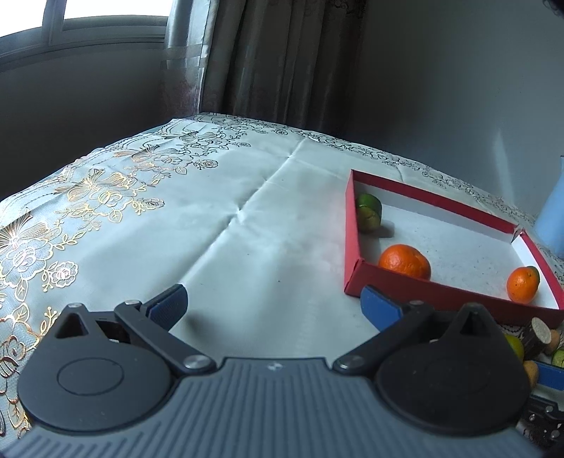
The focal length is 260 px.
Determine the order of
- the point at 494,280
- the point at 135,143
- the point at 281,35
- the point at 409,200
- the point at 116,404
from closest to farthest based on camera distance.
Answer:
1. the point at 116,404
2. the point at 494,280
3. the point at 409,200
4. the point at 135,143
5. the point at 281,35

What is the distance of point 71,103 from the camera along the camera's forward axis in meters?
0.497

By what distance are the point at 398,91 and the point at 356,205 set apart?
107.9cm

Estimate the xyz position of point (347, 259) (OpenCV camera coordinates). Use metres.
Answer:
(0.060, 0.029, 0.209)

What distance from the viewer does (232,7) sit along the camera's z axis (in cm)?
51.7

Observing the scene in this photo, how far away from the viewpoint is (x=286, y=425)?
1.53 inches

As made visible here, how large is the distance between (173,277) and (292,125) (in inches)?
34.45

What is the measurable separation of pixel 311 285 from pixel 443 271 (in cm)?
15.0

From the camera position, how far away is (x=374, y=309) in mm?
126

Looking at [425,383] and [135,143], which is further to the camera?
[135,143]

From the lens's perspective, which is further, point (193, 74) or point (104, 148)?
point (193, 74)

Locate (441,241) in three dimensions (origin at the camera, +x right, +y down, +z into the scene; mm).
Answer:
(203, 23, 273)

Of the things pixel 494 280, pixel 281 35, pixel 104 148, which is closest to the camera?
pixel 494 280

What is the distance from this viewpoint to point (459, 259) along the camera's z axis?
0.247m

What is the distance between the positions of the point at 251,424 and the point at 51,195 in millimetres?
327

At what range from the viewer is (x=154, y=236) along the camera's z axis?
8.16 inches

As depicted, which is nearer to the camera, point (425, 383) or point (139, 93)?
point (425, 383)

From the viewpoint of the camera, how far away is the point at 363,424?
0.038 metres

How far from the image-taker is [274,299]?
0.174 meters

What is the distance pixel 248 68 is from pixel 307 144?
1.148 ft

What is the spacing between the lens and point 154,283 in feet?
0.545

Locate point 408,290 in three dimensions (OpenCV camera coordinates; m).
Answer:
(0.097, 0.049, 0.170)

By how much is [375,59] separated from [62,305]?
1377 millimetres
